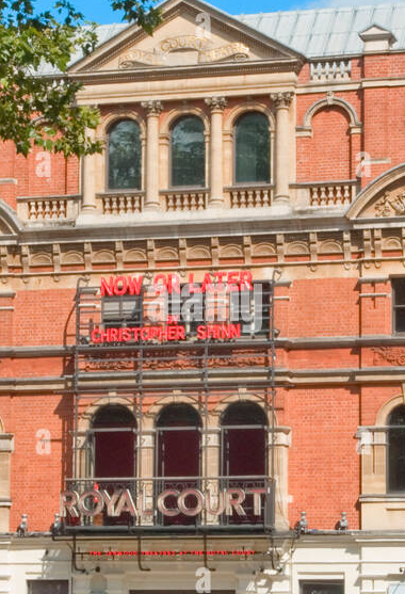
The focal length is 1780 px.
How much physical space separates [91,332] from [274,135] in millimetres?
6942

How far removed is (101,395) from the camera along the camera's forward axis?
45884 millimetres

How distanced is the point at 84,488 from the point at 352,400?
284 inches

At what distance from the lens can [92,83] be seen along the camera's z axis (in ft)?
155

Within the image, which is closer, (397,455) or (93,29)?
(93,29)

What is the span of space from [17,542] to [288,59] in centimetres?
1435

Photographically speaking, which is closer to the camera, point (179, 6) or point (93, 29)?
point (93, 29)

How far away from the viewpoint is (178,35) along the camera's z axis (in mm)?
46933

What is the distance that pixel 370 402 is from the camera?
44.1 meters

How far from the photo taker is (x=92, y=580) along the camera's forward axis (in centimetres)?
4567

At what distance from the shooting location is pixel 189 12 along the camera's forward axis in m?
46.8

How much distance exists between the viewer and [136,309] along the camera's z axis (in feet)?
151

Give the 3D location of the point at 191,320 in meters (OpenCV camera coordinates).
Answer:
(-0.29, 0.60, 45.47)

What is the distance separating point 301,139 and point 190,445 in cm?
838

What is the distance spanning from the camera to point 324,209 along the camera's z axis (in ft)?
148

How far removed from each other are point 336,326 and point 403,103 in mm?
5865

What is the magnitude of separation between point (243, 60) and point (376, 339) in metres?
8.10

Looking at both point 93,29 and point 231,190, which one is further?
point 231,190

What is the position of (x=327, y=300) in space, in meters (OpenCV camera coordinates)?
(3.17, 0.08, 45.02)

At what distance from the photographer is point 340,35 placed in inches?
1992

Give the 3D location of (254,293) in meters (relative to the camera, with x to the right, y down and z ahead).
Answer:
(1.32, -0.08, 45.27)
